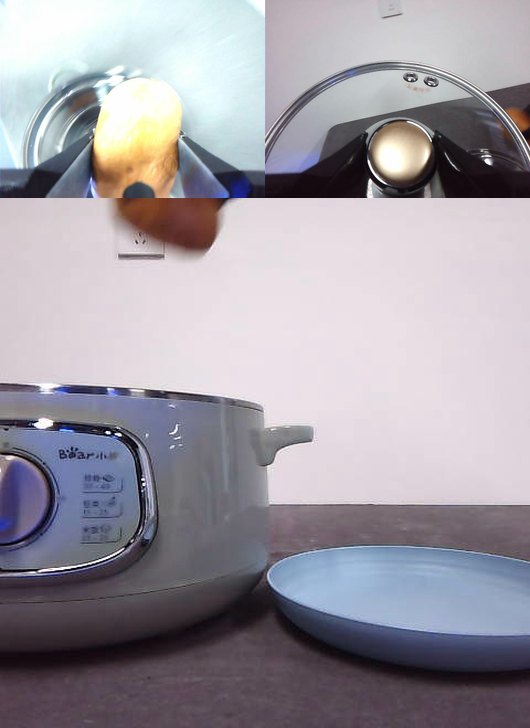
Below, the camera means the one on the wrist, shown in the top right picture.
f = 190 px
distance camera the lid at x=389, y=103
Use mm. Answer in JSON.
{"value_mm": 929}
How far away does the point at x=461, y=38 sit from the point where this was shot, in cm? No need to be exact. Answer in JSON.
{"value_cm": 85}
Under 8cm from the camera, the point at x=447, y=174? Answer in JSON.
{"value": false}
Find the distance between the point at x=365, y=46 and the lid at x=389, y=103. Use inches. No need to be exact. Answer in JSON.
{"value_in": 11}
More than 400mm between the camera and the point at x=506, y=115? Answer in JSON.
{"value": false}
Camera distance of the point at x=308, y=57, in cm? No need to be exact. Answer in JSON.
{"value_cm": 81}
